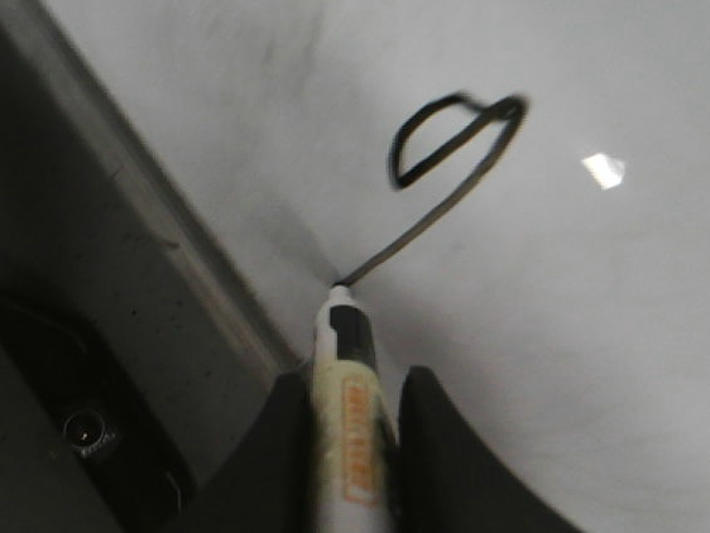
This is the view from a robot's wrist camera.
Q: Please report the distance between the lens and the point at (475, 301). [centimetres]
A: approx. 17.2 centimetres
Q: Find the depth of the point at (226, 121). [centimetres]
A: approx. 19.7 centimetres
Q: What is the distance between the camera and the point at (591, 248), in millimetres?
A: approx. 155 millimetres
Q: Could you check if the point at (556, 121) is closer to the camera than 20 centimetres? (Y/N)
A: Y
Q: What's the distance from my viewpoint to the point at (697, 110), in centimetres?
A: approx. 14.0 centimetres
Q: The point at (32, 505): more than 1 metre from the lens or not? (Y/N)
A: N
